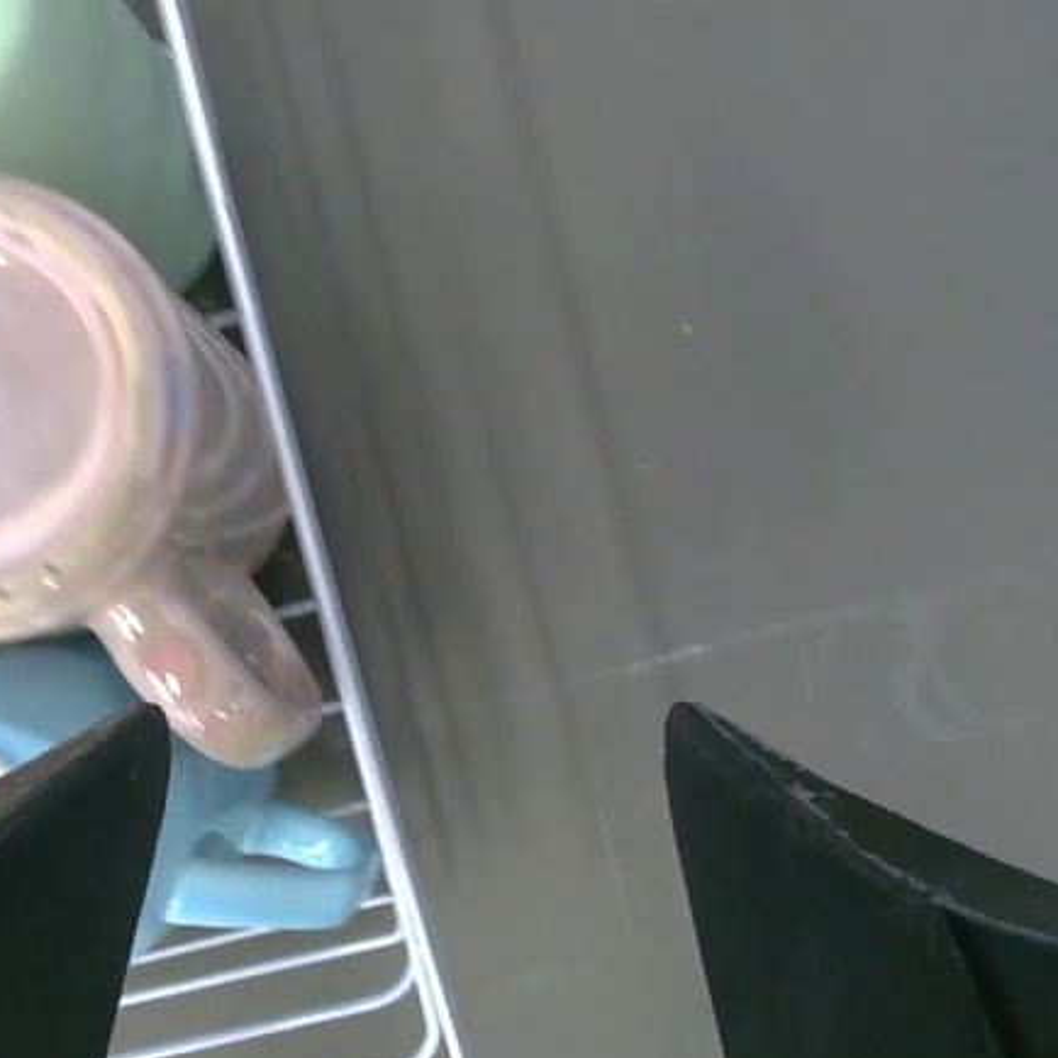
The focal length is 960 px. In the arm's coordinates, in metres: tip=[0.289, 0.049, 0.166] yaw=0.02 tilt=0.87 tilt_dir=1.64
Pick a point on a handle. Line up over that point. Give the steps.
Handle: pixel (191, 632)
Spot straight below the gripper: (449, 653)
Gap right in the picture ≈ -0.048 m
Gap up in the picture ≈ 0.012 m
Picture right, in the arm's axes = (cos(yaw), sin(yaw)) = (cos(0.02), sin(0.02)) = (1.000, 0.020)
Picture up, in the arm's axes = (-sin(yaw), cos(yaw)) = (-0.020, 1.000)
Move = gap right × picture right + gap up × picture up = -0.048 × (1.000, 0.020) + 0.012 × (-0.020, 1.000) = (-0.048, 0.011) m
Goal = tip + move = (0.289, 0.049) + (-0.048, 0.011) = (0.241, 0.060) m
Distance to move = √((-0.048)² + 0.011²) = 0.049 m
Lined up before the move (within 0.02 m)? 0.049 ≥ 0.02, so no
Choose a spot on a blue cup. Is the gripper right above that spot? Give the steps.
Blue cup: pixel (240, 834)
Spot straight below the gripper: (449, 653)
Gap right in the picture ≈ -0.049 m
Gap up in the picture ≈ -0.040 m
Picture right, in the arm's axes = (cos(yaw), sin(yaw)) = (cos(0.02), sin(0.02)) = (1.000, 0.020)
Picture up, in the arm's axes = (-sin(yaw), cos(yaw)) = (-0.020, 1.000)
Move = gap right × picture right + gap up × picture up = -0.049 × (1.000, 0.020) + (-0.040) × (-0.020, 1.000) = (-0.048, -0.041) m
Goal = tip + move = (0.289, 0.049) + (-0.048, -0.041) = (0.241, 0.008) m
Distance to move = √((-0.048)² + (-0.041)²) = 0.063 m
Lined up (within 0.02 m)? 0.063 ≥ 0.02, so no
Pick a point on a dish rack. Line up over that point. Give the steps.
Dish rack: pixel (269, 1049)
Spot straight below the gripper: (449, 653)
Gap right in the picture ≈ -0.059 m
Gap up in the picture ≈ -0.131 m
Picture right, in the arm's axes = (cos(yaw), sin(yaw)) = (cos(0.02), sin(0.02)) = (1.000, 0.020)
Picture up, in the arm's axes = (-sin(yaw), cos(yaw)) = (-0.020, 1.000)
Move = gap right × picture right + gap up × picture up = -0.059 × (1.000, 0.020) + (-0.131) × (-0.020, 1.000) = (-0.056, -0.132) m
Goal = tip + move = (0.289, 0.049) + (-0.056, -0.132) = (0.233, -0.083) m
Distance to move = √((-0.056)² + (-0.132)²) = 0.143 m
Lined up before the move (within 0.02 m)? 0.143 ≥ 0.02, so no
